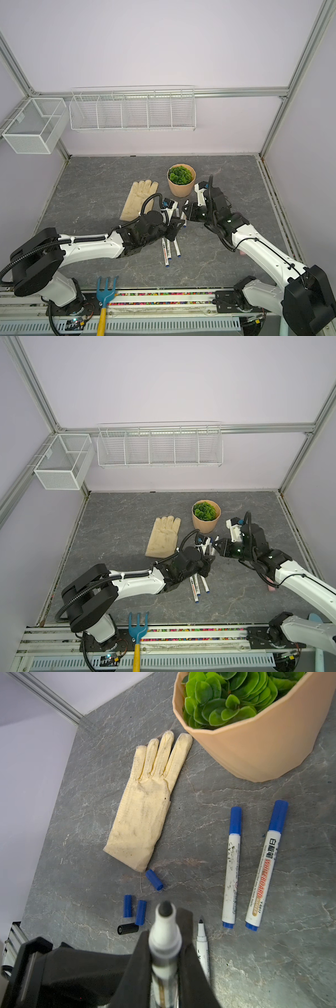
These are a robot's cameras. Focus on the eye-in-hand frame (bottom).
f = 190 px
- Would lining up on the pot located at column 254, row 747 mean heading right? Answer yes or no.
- yes
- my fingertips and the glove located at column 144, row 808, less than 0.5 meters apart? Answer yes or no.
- yes
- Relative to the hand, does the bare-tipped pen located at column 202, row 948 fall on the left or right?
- Right.
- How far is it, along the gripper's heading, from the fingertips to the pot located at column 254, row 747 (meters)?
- About 0.115 meters, forward only.
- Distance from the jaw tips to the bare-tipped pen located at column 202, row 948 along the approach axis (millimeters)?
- I'd say 81 millimeters.
